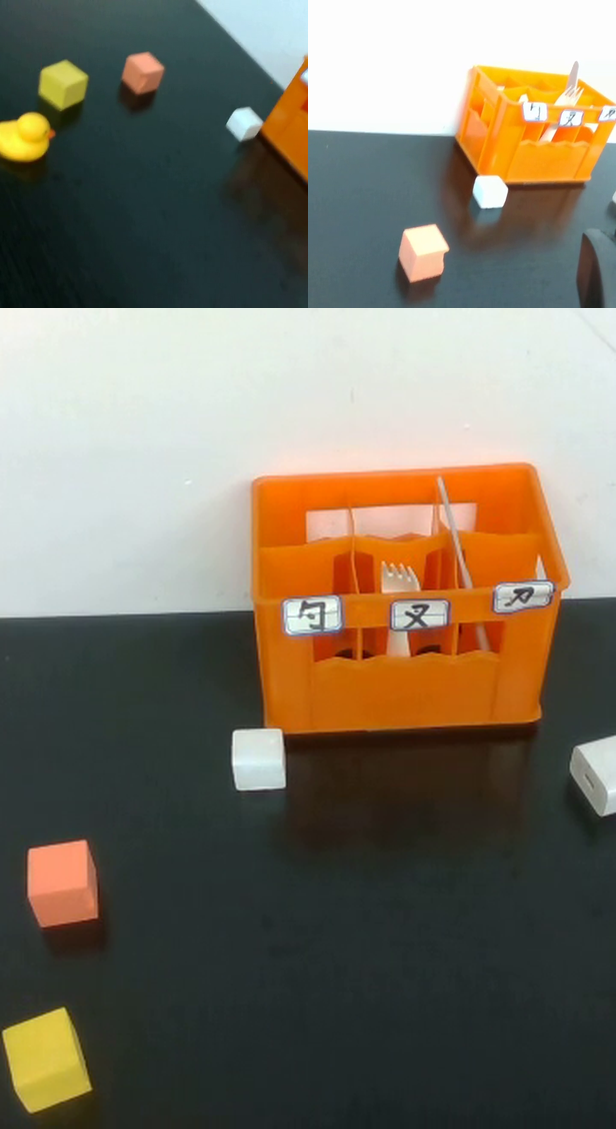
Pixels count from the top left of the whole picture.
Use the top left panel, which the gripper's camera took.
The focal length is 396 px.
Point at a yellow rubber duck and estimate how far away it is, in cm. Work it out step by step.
Position in the image: (25, 136)
Edges: (27, 113), (27, 161)
Size in the image = 161 - 113 = 48 px
Physical size: about 4.6 cm
Depth = focal length * physical size / size in the image = 396 * 4.6 / 48 = 37.9 cm
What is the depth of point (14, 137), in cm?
37.7
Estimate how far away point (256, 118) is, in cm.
55.7
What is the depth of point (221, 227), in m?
0.44
